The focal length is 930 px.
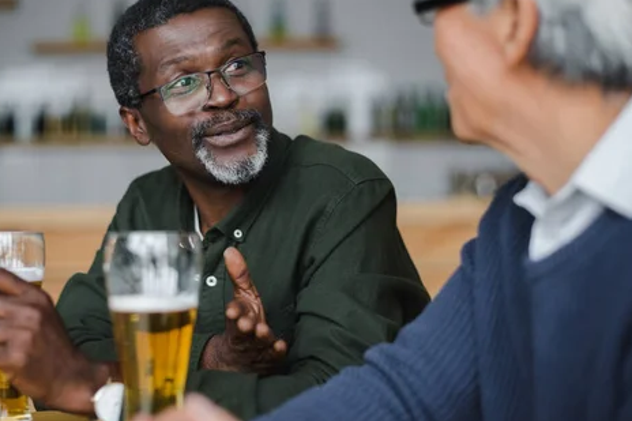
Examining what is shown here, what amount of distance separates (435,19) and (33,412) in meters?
0.75

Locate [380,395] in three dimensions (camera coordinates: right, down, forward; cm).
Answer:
(7, 20, 100)

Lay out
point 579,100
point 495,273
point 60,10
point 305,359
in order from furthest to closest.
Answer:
point 60,10, point 305,359, point 495,273, point 579,100

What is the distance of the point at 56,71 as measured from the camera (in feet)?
18.8

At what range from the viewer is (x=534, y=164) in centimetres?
85

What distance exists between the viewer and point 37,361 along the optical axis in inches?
41.9

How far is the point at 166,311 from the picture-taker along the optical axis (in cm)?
90

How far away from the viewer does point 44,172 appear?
5.83 m

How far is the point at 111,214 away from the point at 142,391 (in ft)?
9.46

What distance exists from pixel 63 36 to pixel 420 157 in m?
2.34

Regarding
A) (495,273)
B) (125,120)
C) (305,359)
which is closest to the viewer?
(495,273)

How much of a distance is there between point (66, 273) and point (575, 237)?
313 centimetres

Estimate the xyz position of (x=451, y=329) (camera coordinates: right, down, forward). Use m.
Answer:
(0.15, 0.13, 1.04)

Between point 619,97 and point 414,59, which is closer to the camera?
point 619,97

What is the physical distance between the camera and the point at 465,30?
0.85m

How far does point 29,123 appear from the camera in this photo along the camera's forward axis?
5733 millimetres

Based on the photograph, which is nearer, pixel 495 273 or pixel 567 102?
pixel 567 102

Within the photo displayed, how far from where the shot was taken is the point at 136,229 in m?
1.72

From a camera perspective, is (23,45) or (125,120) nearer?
(125,120)

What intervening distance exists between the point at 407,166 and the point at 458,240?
207 centimetres

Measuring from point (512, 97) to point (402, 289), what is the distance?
65cm

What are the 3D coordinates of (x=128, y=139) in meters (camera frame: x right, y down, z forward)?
(-1.12, -0.42, 5.52)

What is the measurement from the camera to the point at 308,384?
47.7 inches
